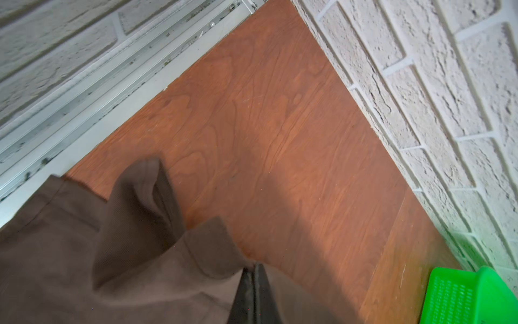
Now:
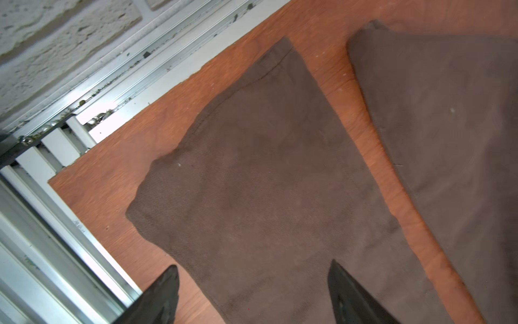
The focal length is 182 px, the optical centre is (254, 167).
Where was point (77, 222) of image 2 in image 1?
out of view
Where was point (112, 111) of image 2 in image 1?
out of view
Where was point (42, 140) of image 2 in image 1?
out of view
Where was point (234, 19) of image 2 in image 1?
[22, 181]
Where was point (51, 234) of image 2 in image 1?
out of view
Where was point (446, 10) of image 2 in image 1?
[233, 134]
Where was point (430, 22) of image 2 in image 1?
[222, 146]
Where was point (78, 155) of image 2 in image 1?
out of view
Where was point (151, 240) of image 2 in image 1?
out of view
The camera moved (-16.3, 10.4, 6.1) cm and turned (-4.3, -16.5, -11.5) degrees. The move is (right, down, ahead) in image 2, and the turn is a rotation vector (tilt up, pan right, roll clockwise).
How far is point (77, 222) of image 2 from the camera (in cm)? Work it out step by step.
Same point in image 1: out of view, so can't triangulate
Depth ≈ 19.3 cm
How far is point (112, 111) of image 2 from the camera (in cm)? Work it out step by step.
Same point in image 1: out of view, so can't triangulate
Depth ≈ 19.2 cm
